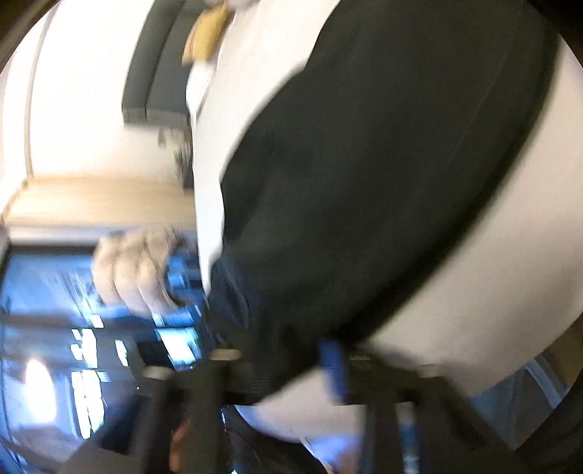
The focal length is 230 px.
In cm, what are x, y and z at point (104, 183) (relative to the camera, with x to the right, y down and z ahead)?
(-166.0, -50.5, 150.5)

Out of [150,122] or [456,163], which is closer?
[456,163]

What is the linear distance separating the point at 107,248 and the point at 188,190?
994 mm

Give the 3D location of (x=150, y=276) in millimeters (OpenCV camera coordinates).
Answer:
(-754, 201, 1050)

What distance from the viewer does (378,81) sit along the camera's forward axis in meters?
0.094

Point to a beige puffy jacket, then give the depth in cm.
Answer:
(139, 269), 104.9 cm

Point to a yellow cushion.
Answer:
[208,31]

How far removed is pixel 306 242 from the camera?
134mm

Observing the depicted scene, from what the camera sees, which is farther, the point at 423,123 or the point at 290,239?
the point at 290,239

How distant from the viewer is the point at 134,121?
1390 mm

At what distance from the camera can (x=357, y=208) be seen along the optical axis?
110 millimetres

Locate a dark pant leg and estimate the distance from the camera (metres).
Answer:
[386, 172], 0.098 metres

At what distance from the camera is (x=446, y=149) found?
7.6 centimetres

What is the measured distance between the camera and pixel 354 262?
111 millimetres

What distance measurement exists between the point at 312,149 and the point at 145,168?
2.236 metres

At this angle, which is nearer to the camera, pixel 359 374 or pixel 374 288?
pixel 359 374

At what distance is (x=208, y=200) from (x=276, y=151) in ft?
1.321

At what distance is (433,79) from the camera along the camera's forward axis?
75 millimetres

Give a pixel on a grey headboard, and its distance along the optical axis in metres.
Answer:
[161,79], 1.227 metres

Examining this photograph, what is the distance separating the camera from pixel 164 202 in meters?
1.696
